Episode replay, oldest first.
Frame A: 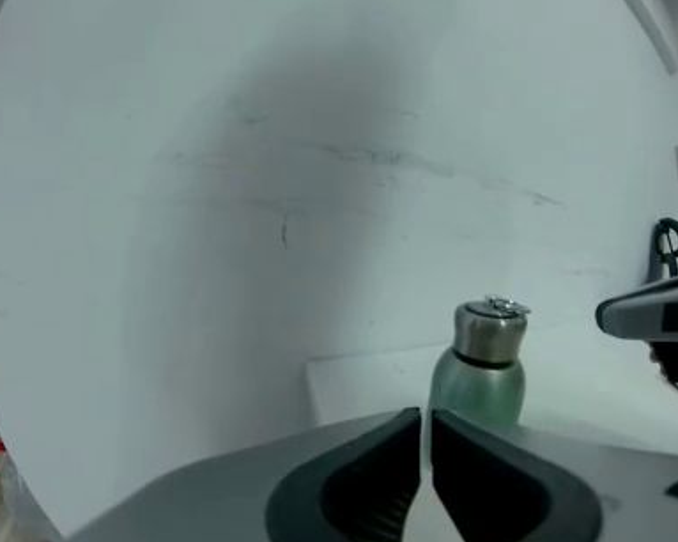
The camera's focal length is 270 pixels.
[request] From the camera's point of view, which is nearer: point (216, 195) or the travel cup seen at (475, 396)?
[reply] the travel cup seen at (475, 396)
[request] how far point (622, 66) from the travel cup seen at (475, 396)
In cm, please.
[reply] 117.2 centimetres
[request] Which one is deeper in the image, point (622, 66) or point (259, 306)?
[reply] point (622, 66)
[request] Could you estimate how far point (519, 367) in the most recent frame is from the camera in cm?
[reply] 15.2 centimetres
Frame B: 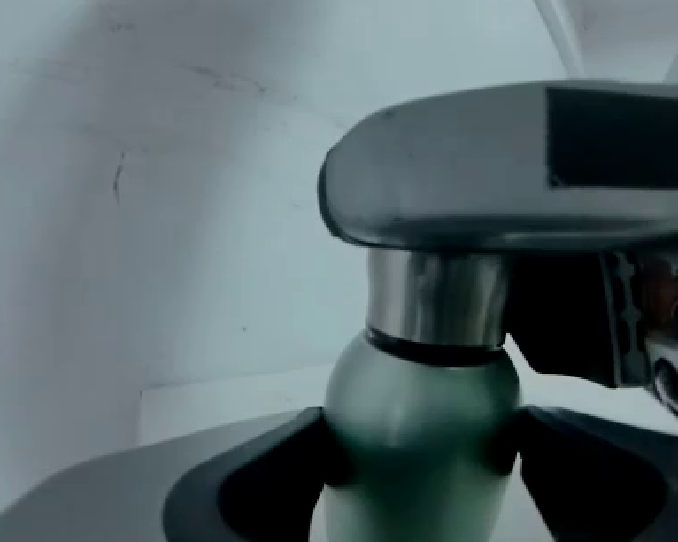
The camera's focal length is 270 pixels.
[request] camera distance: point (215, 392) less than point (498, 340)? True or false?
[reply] false
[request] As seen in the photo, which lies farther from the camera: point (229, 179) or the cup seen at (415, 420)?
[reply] point (229, 179)
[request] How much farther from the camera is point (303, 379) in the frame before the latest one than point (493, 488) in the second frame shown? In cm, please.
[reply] 30.1 centimetres
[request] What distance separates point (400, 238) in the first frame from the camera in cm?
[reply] 37.2 centimetres
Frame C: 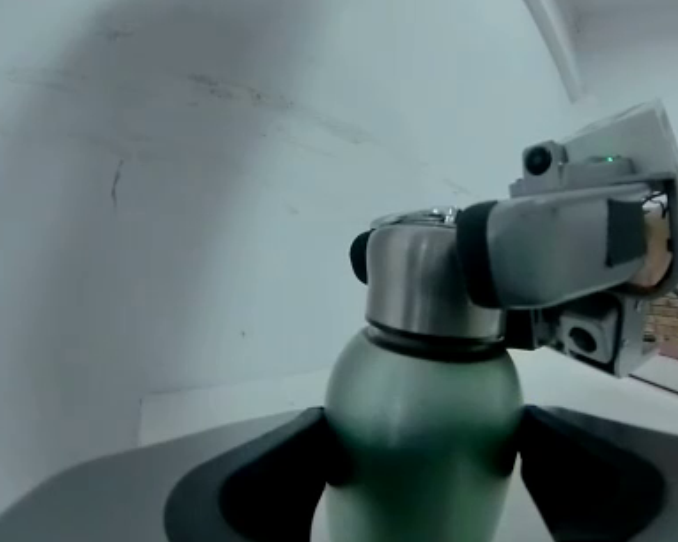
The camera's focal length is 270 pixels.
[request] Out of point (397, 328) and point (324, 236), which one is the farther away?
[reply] point (324, 236)
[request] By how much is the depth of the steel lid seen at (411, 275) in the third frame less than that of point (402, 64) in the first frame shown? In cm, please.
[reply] 24.7 centimetres
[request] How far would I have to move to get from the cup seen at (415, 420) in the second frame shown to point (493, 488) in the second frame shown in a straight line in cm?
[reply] 4.8 centimetres
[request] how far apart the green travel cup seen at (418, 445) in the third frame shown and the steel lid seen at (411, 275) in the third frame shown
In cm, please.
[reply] 5.6 centimetres
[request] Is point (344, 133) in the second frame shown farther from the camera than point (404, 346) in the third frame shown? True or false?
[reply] true
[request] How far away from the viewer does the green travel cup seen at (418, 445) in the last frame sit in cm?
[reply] 7.4 centimetres
